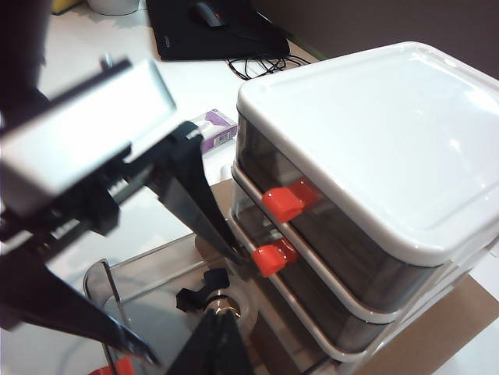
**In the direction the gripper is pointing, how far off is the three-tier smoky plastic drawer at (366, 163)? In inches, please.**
3.1 inches

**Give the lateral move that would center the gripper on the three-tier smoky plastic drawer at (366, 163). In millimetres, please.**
58 millimetres right

